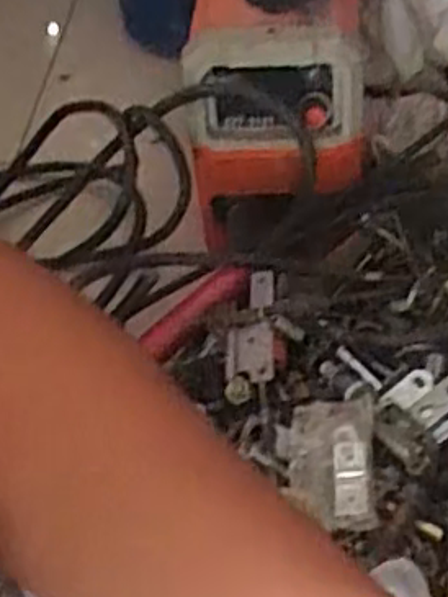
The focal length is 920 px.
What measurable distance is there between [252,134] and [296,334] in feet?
0.657

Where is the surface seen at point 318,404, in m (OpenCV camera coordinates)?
(0.061, 0.070, 0.595)

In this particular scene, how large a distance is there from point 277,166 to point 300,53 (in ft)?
0.315

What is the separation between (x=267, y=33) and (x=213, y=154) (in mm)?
108

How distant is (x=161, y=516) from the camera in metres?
0.257

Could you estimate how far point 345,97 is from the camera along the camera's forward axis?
0.737m

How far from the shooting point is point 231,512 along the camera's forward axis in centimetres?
25.2

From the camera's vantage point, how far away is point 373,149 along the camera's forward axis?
2.815ft

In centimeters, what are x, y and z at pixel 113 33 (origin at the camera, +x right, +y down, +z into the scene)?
(-13.6, -32.9, 118.2)

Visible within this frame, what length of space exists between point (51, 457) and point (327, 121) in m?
0.538

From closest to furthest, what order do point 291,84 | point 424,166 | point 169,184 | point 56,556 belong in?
point 56,556, point 291,84, point 424,166, point 169,184

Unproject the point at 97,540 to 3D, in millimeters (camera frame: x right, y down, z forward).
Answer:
(-36, 69, 261)

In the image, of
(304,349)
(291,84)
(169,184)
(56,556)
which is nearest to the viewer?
(56,556)

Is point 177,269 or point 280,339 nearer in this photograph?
point 280,339

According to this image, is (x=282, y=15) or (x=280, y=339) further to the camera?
(x=282, y=15)

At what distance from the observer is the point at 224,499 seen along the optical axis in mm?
254

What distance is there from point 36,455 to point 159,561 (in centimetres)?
4.6

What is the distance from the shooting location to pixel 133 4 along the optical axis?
1.158 m

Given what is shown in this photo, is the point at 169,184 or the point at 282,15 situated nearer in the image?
the point at 282,15

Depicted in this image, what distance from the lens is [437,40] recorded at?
82.8cm

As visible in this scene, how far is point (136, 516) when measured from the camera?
259 millimetres

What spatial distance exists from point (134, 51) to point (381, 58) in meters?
0.367

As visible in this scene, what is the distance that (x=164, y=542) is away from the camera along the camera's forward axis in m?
0.256
